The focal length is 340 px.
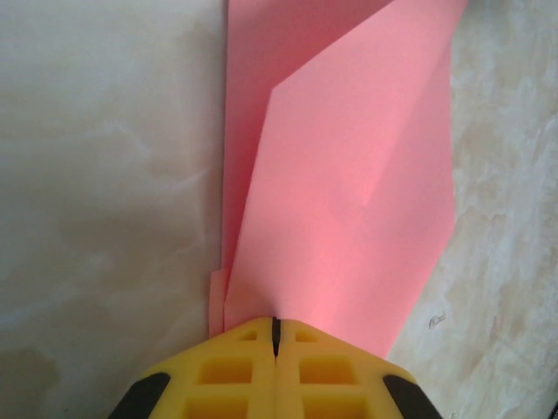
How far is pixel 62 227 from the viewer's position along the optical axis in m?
0.06

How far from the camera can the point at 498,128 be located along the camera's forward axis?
16.6 centimetres

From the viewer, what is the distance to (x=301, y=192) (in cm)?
9.4

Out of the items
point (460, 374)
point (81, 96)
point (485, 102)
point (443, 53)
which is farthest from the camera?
point (460, 374)

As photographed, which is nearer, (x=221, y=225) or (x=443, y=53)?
(x=221, y=225)

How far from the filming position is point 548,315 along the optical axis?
0.27 m

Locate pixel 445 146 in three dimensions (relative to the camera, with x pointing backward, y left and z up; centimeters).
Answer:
(-13.7, -6.9, 2.7)

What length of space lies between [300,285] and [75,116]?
0.07m

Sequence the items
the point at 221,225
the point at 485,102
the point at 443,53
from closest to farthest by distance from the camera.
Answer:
the point at 221,225 → the point at 443,53 → the point at 485,102

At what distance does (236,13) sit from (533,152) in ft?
0.66

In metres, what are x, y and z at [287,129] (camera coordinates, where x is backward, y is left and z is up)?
(-0.088, -0.004, 0.021)

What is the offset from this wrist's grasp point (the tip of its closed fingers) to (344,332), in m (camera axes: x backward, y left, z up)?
(-0.020, -0.023, -0.005)

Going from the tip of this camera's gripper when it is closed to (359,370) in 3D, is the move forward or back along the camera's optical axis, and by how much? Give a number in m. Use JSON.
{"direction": "back", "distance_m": 0.028}

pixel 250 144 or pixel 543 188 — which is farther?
pixel 543 188

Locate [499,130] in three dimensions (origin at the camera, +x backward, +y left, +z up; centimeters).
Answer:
(-16.7, -11.1, 4.0)

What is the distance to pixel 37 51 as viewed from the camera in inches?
2.23

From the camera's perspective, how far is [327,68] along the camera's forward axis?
0.304 ft

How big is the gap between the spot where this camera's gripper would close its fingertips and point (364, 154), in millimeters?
60

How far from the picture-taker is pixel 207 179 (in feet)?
0.26

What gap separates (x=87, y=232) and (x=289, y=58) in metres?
0.06

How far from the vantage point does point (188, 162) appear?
0.246 ft

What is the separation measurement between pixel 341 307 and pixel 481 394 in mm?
161

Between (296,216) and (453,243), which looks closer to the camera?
(296,216)

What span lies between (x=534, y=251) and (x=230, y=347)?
0.781 ft

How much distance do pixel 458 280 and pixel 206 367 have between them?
138mm

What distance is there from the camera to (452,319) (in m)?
0.17

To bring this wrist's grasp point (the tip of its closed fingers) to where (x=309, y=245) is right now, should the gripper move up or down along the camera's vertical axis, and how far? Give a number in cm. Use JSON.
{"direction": "up", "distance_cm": 2.5}
